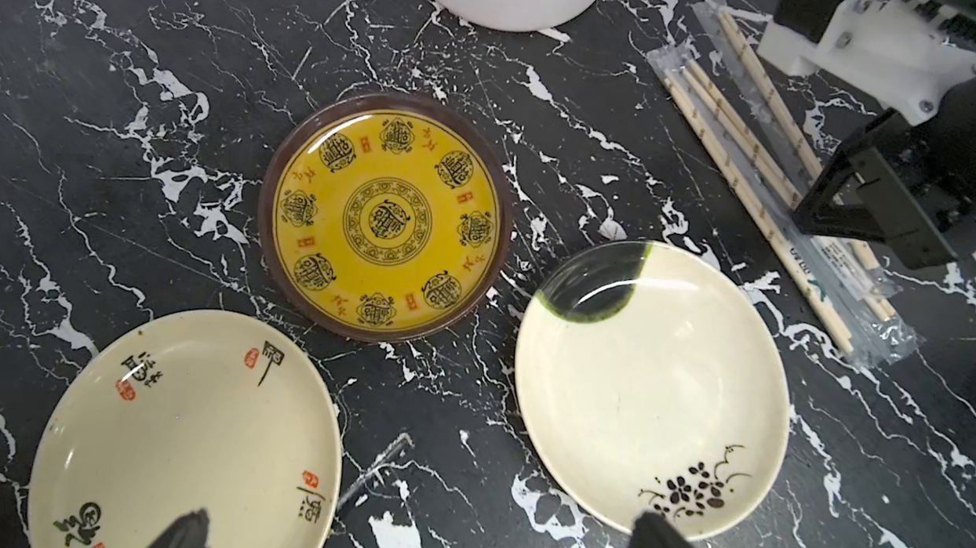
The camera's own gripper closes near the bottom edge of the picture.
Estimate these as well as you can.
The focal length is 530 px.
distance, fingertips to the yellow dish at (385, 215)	23.6 cm
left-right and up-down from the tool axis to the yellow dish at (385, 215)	left 2.3 cm, down 4.1 cm
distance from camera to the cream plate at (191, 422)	27.5 cm
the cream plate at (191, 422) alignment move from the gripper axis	left 12.1 cm, down 11.3 cm
